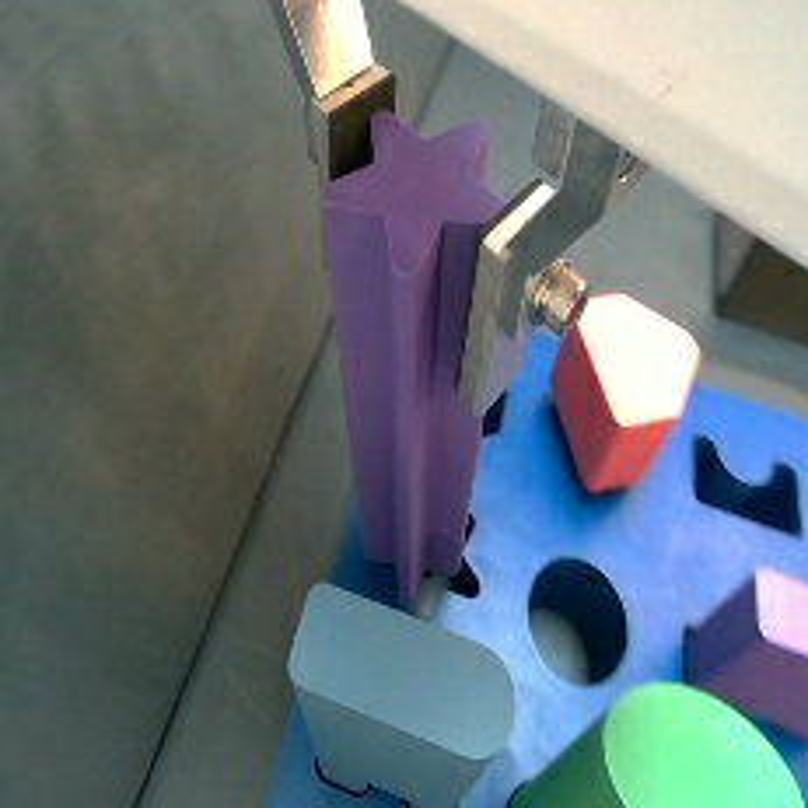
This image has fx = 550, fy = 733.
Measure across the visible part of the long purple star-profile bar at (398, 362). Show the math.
Actual size ≈ 13.6 cm
Edge pixels: (383, 559), (416, 134)
Apparent size = sqrt((416 - 383)^2 + (559 - 134)^2) = 426 px
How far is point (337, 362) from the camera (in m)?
0.360
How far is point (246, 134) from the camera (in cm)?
33.0
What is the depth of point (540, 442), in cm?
27.5
